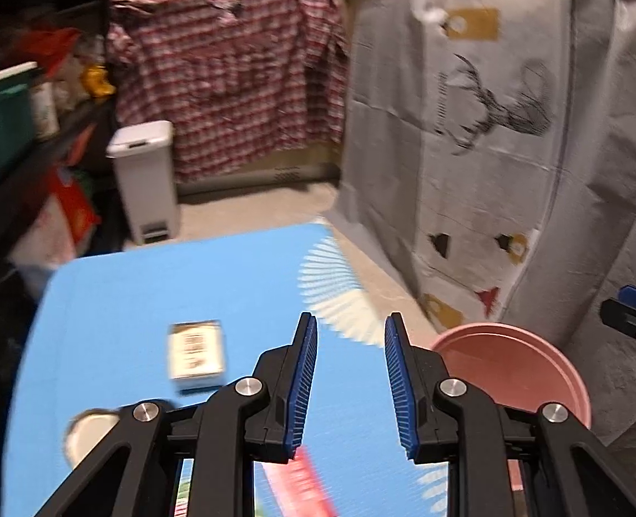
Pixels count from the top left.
Question: what is distance of pixel (126, 53) to the camera
A. 0.804 metres
B. 2.003 metres
C. 1.269 metres
Answer: A

Question: Which of pixel (387, 289) and pixel (602, 206) is at the front, depth-wise?
A. pixel (387, 289)
B. pixel (602, 206)
Answer: B

Question: Nearer to camera: pixel (449, 431), or pixel (478, 516)?
A. pixel (478, 516)
B. pixel (449, 431)
Answer: A

Question: What is the Euclidean distance between pixel (543, 276) and pixel (619, 400)?
A. 0.393 metres
B. 0.237 metres
Answer: B

